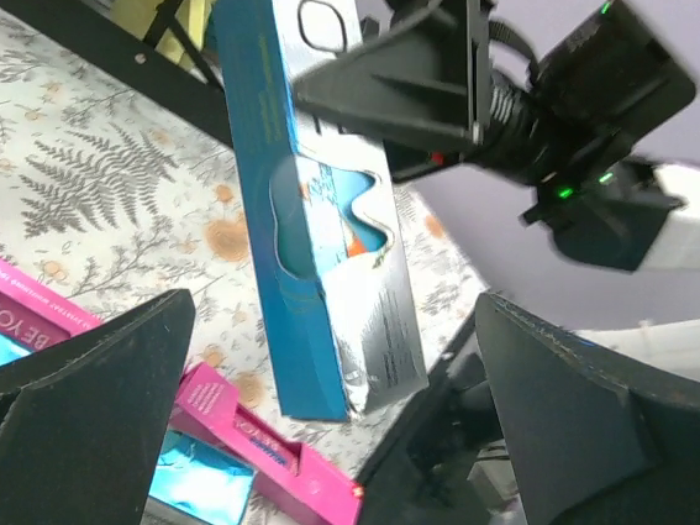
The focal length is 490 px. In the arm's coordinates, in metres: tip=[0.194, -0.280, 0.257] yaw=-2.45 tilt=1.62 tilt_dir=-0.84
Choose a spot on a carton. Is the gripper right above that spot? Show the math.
Carton: pixel (324, 229)
Spot straight below the gripper: (89, 487)
Gap right in the image ≈ 0.005 m
Gap up in the image ≈ 0.047 m
Image right, in the arm's axes = (cos(yaw), sin(yaw)) = (cos(-2.45), sin(-2.45)) = (-0.770, -0.638)
Image up, in the arm's axes = (-sin(yaw), cos(yaw)) = (0.638, -0.770)
Move = gap right × image right + gap up × image up = 0.005 × (-0.770, -0.638) + 0.047 × (0.638, -0.770) = (0.026, -0.039) m
Target = tip + move = (0.194, -0.280) + (0.026, -0.039) = (0.220, -0.319) m
Distance to move = √(0.026² + (-0.039)²) = 0.047 m
Lined up (within 0.02 m)? 0.047 ≥ 0.02, so no
